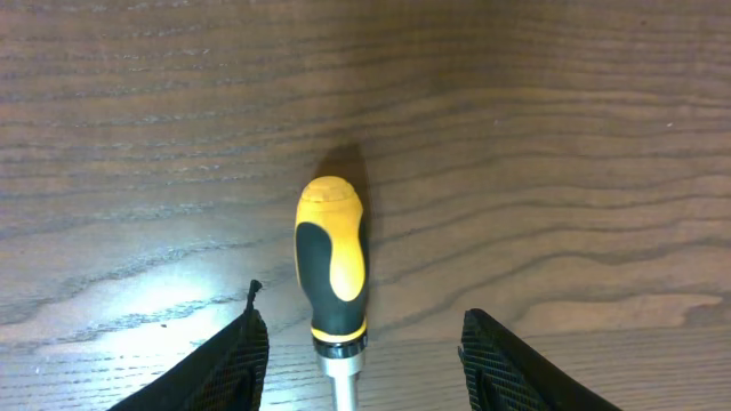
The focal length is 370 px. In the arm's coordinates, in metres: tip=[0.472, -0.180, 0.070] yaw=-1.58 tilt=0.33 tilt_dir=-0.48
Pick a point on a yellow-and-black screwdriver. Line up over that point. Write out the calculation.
Yellow-and-black screwdriver: at (331, 244)
Spot straight below the gripper: (343, 278)
Offset right in the picture ≈ -0.004 m
Offset up in the picture ≈ 0.013 m
Picture right, in the arm's axes = (cos(yaw), sin(yaw)) = (cos(-1.58), sin(-1.58)) = (-0.009, -1.000)
Picture up, in the arm's axes = (-sin(yaw), cos(yaw)) = (1.000, -0.009)
Move = offset right * picture right + offset up * picture up = -0.004 * (-0.009, -1.000) + 0.013 * (1.000, -0.009) = (0.013, 0.004) m
Goal = tip + move = (0.472, -0.180) + (0.013, 0.004) = (0.485, -0.176) m
Distance to move = sqrt(0.013^2 + 0.004^2) = 0.014 m
Already lined up (within 0.02 m)? 0.014 < 0.02, so yes
